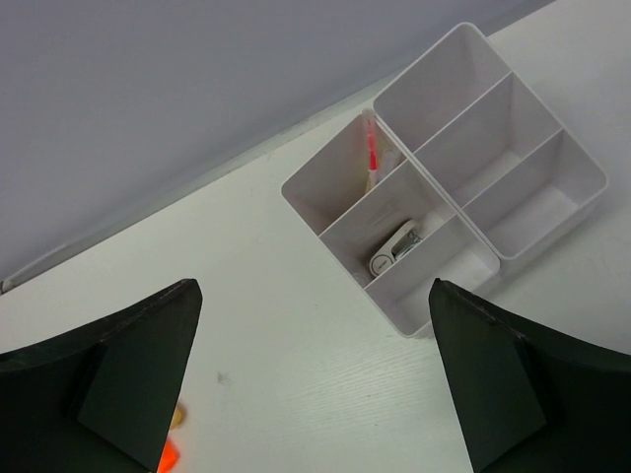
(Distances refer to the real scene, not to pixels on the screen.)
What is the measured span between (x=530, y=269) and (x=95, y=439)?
13.81 inches

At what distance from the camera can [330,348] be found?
0.399 metres

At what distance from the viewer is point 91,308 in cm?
57.9

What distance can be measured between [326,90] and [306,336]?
0.981 ft

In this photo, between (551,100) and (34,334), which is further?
(34,334)

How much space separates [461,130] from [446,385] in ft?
0.720

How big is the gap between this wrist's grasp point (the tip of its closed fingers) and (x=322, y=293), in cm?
27.5

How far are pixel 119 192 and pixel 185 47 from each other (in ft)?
0.915

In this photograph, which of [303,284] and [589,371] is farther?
[303,284]

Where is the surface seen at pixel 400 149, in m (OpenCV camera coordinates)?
(0.067, -0.065, 0.294)

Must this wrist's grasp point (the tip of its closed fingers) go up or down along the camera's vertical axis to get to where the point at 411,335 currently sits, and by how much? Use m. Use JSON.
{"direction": "down", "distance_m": 0.057}

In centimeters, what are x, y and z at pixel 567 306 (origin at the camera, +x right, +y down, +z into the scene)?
(21.2, 6.0, 31.9)

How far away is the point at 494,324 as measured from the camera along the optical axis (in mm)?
95

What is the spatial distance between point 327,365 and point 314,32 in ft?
1.135

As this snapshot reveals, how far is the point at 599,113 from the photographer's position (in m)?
0.350

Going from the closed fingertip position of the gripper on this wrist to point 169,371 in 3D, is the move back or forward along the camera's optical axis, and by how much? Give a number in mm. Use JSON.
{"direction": "back", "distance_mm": 28}

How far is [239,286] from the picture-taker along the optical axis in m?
0.472

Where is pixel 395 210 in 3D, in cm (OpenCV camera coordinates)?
(7.4, -2.2, 34.3)

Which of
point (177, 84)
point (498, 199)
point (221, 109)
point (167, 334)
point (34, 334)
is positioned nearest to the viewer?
point (167, 334)

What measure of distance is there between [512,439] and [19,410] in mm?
97

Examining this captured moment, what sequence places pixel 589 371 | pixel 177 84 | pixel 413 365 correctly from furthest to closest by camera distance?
pixel 177 84 → pixel 413 365 → pixel 589 371

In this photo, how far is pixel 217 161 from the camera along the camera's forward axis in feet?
1.815

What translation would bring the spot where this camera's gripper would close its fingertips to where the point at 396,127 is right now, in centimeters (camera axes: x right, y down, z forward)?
(7.1, -11.1, 17.5)

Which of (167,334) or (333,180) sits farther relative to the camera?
(333,180)

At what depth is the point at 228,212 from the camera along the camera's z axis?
20.18 inches

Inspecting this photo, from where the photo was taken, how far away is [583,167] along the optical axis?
0.941ft

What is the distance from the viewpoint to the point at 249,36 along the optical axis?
39.0 cm
